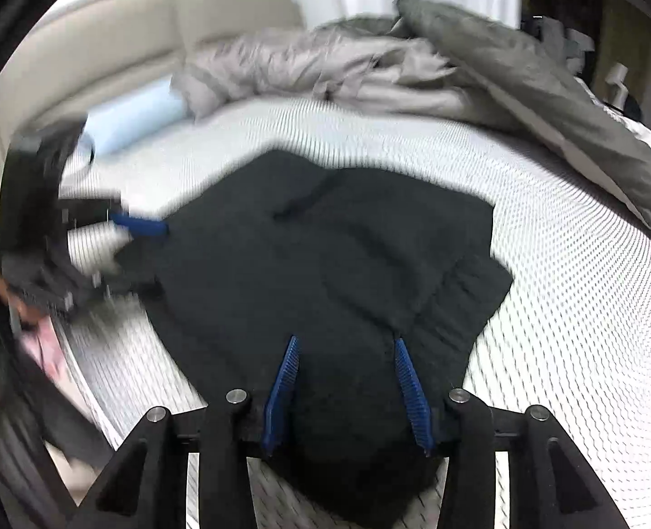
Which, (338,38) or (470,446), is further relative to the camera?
(338,38)

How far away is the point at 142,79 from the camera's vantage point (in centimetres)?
86.1

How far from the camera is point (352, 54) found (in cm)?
62.4

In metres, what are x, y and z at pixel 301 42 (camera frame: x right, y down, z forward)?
(-0.105, -0.834, 0.816)

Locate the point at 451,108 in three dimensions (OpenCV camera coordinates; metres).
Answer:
(0.306, -0.395, 0.575)

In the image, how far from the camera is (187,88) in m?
0.715

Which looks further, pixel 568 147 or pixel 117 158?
pixel 117 158

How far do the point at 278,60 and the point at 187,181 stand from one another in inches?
23.87

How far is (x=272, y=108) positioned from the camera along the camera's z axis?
2.457ft

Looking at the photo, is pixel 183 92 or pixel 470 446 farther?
pixel 183 92

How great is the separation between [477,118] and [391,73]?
244 millimetres

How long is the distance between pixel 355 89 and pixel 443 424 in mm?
756

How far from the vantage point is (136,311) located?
24.4 centimetres

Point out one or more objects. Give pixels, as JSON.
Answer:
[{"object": "pants", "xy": [334, 279]}]

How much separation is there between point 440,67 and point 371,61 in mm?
183

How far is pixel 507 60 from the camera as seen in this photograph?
0.388 meters

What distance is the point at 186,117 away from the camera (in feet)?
2.503

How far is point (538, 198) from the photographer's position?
32.5 cm
